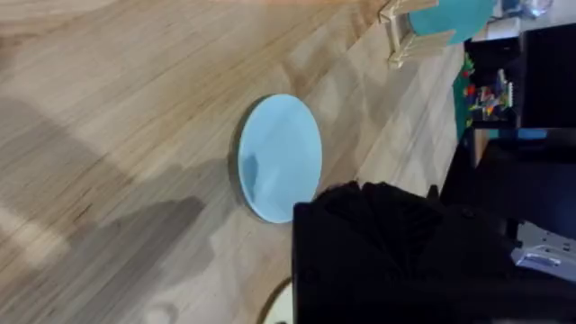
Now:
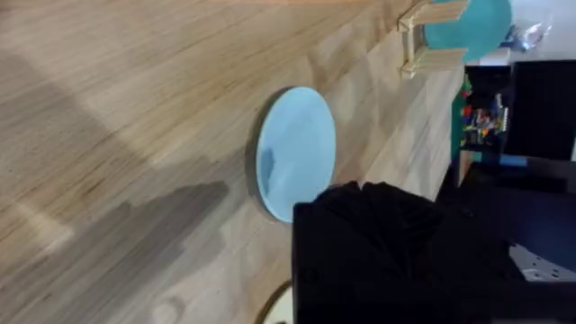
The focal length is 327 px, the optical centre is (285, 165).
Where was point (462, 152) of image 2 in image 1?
[476, 131]
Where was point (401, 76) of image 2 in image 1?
[389, 66]
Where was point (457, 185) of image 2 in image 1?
[475, 165]
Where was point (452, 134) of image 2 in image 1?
[456, 115]
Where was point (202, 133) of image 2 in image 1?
[181, 151]
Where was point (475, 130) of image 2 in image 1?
[480, 108]
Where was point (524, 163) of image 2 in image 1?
[544, 135]
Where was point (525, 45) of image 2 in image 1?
[534, 12]
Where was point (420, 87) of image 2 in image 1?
[413, 74]
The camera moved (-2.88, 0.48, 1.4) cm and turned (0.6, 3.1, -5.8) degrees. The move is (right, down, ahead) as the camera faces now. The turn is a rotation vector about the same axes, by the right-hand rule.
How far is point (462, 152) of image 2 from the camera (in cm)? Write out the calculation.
In image 1: (476, 131)
Lens distortion: small
With the camera's turn undone = (476, 131) rotated by (-0.6, -3.1, 5.8) degrees = (455, 153)
Disparity in x = 455 - 462 = -7 px, too small to triangulate
Depth ≈ 195.6 cm
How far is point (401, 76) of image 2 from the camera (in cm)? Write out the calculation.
In image 1: (389, 66)
Lens distortion: small
With the camera's turn undone = (389, 66) rotated by (-0.6, -3.1, 5.8) degrees = (379, 81)
Disparity in x = 379 - 401 = -22 px
Pixels from centre = 379 - 285 = 94 px
Depth = (focal length × move right - pixels from centre × move ahead) / disparity = (327 × (-2.88) - 94 × 1.4) / (-22) = (-941.76 - 131.6) / (-22) = -1073.36 / (-22) = 48.8 cm
